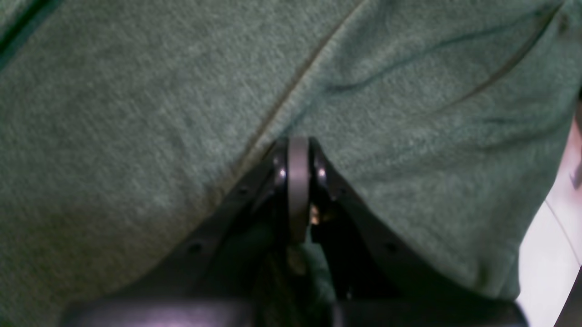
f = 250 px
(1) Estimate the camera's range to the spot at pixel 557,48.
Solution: That's 0.193 m.
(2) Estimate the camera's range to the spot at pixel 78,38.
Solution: That's 0.111 m.
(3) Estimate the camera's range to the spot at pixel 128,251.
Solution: That's 0.109 m.
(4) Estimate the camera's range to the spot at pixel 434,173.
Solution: That's 0.143 m.
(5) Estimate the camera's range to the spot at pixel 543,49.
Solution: That's 0.187 m.
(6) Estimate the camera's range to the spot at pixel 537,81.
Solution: That's 0.183 m.
